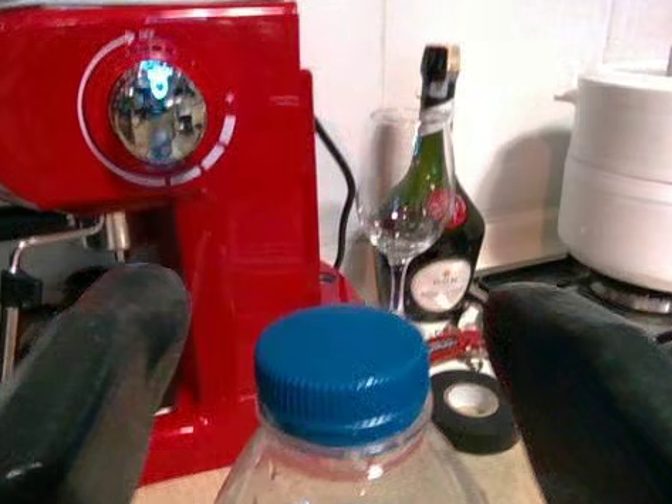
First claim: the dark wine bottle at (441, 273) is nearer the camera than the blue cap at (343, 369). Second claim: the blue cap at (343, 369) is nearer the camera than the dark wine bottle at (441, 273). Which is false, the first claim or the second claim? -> The first claim
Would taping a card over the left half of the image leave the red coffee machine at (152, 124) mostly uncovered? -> No
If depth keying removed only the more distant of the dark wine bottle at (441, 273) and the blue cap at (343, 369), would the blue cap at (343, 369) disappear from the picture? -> No
